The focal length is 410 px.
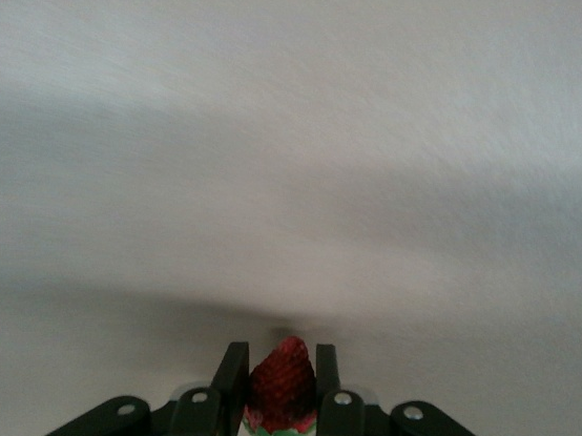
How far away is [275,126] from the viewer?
15.7 centimetres

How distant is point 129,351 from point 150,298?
0.03 metres

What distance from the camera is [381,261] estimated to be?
0.542 feet

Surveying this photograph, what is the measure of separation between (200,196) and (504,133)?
0.12 meters

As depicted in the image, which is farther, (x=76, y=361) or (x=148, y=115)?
(x=76, y=361)

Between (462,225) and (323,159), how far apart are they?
0.06m

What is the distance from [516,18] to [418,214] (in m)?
0.08

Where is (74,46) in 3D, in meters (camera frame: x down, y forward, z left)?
(-0.064, 0.156, 0.081)

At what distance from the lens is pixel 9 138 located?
0.16m

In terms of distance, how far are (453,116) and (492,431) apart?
14.1 cm

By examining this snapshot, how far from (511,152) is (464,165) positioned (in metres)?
0.02

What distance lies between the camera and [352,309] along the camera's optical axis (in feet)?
0.56

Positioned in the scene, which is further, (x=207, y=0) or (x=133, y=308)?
(x=133, y=308)

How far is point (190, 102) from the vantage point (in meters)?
0.16

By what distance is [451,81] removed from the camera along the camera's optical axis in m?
0.15

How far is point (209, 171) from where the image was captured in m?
0.16

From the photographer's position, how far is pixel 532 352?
0.17 m

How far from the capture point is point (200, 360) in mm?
177

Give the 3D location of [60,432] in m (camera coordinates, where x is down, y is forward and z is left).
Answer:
(0.053, 0.101, 0.057)

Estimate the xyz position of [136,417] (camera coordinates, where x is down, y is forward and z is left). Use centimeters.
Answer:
(5.3, 10.7, 4.1)

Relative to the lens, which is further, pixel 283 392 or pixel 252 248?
pixel 252 248
